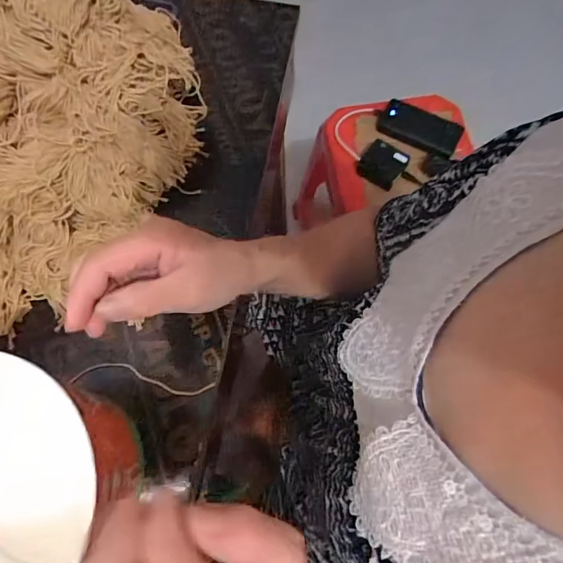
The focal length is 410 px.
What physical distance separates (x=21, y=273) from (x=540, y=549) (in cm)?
41.9

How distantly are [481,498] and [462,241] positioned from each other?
149 mm

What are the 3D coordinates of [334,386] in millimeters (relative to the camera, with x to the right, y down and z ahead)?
(44, 87, 339)

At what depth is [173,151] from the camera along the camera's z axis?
0.386 metres

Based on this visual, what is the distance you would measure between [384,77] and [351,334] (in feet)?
2.315

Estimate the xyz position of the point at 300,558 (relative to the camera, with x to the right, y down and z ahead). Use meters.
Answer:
(0.008, 0.123, 0.181)

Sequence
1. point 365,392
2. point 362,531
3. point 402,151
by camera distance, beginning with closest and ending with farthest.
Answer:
point 362,531
point 365,392
point 402,151

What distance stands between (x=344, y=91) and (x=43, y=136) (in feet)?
2.136

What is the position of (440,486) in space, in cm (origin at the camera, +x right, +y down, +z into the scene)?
(8.4, 10.8, 21.6)

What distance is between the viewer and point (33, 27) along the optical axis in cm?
32.7

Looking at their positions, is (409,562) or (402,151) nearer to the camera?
(409,562)

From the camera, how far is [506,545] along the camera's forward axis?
184 mm

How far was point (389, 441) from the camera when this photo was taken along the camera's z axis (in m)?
0.247

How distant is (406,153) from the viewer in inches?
31.24

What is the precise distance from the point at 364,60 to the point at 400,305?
65.5 centimetres

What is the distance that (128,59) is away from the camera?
337 millimetres

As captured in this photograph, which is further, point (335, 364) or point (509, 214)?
point (335, 364)

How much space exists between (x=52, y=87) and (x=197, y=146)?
4.98 inches

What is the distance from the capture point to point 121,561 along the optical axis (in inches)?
6.19

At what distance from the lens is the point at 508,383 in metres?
0.210

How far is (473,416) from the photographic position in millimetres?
216

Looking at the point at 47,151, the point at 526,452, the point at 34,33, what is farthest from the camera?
the point at 47,151
